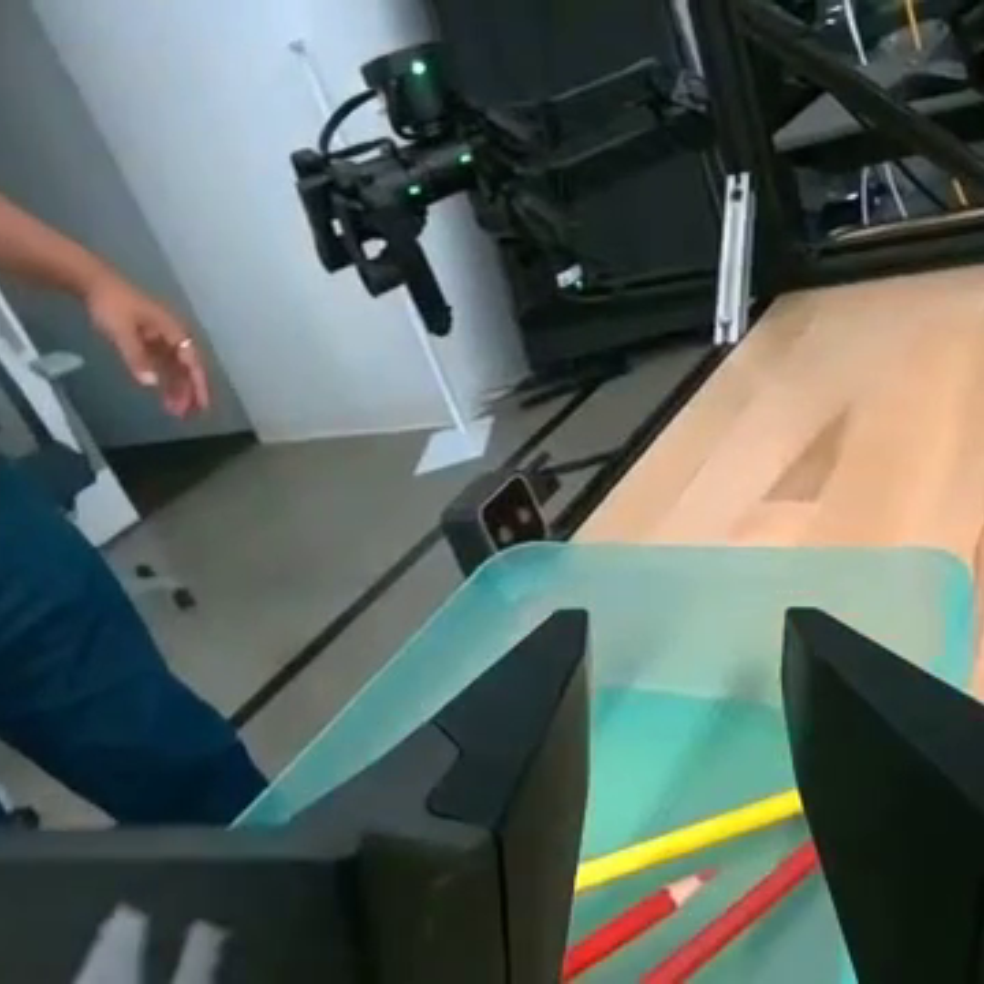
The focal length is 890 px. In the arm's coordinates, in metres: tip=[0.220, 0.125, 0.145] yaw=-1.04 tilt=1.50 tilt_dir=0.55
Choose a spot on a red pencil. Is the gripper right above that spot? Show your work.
Red pencil: pixel (714, 938)
Going straight down, the gripper lands: below the picture
Offset right in the picture: about -0.028 m
Offset up in the picture: about 0.085 m
Picture right, in the arm's axes = (cos(yaw), sin(yaw)) = (cos(-1.04), sin(-1.04)) = (0.506, -0.862)
Picture up, in the arm's axes = (-sin(yaw), cos(yaw)) = (0.862, 0.506)
Move = offset right * picture right + offset up * picture up = -0.028 * (0.506, -0.862) + 0.085 * (0.862, 0.506) = (0.059, 0.067) m
Goal = tip + move = (0.220, 0.125) + (0.059, 0.067) = (0.279, 0.192) m
Distance to move = sqrt(0.059^2 + 0.067^2) = 0.089 m
Lined up (within 0.02 m)? 0.089 >= 0.02, so no
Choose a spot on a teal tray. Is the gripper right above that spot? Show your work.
Teal tray: pixel (684, 602)
Going straight down, the gripper lands: below the picture
Offset right in the picture: about -0.017 m
Offset up in the picture: about 0.197 m
Picture right, in the arm's axes = (cos(yaw), sin(yaw)) = (cos(-1.04), sin(-1.04)) = (0.506, -0.862)
Picture up, in the arm's axes = (-sin(yaw), cos(yaw)) = (0.862, 0.506)
Move = offset right * picture right + offset up * picture up = -0.017 * (0.506, -0.862) + 0.197 * (0.862, 0.506) = (0.161, 0.114) m
Goal = tip + move = (0.220, 0.125) + (0.161, 0.114) = (0.381, 0.239) m
Distance to move = sqrt(0.161^2 + 0.114^2) = 0.197 m
Lined up (within 0.02 m)? 0.197 >= 0.02, so no
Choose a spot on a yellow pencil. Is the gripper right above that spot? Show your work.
Yellow pencil: pixel (654, 851)
Going straight down, the gripper lands: below the picture
Offset right in the picture: about -0.043 m
Offset up in the picture: about 0.118 m
Picture right, in the arm's axes = (cos(yaw), sin(yaw)) = (cos(-1.04), sin(-1.04)) = (0.506, -0.862)
Picture up, in the arm's axes = (-sin(yaw), cos(yaw)) = (0.862, 0.506)
Move = offset right * picture right + offset up * picture up = -0.043 * (0.506, -0.862) + 0.118 * (0.862, 0.506) = (0.080, 0.097) m
Goal = tip + move = (0.220, 0.125) + (0.080, 0.097) = (0.300, 0.222) m
Distance to move = sqrt(0.080^2 + 0.097^2) = 0.126 m
Lined up (within 0.02 m)? 0.126 >= 0.02, so no
